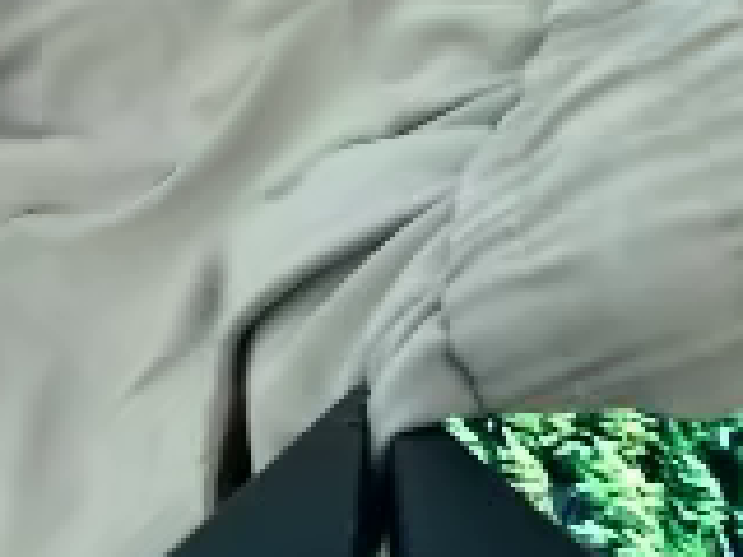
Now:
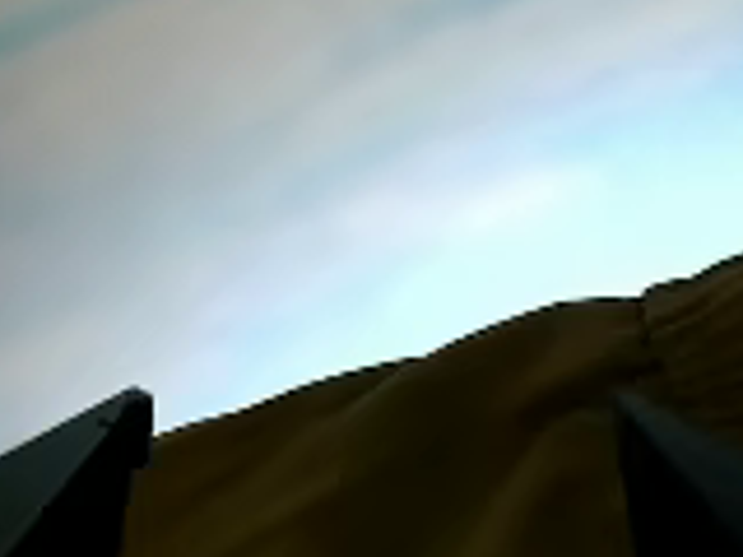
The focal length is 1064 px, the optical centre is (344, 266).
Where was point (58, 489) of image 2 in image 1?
on the gripper
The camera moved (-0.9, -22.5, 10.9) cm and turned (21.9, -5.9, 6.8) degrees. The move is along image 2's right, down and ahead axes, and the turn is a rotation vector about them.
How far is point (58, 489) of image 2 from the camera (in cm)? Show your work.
In image 1: it moves with the camera, so can't triangulate
Depth ≈ 15.2 cm
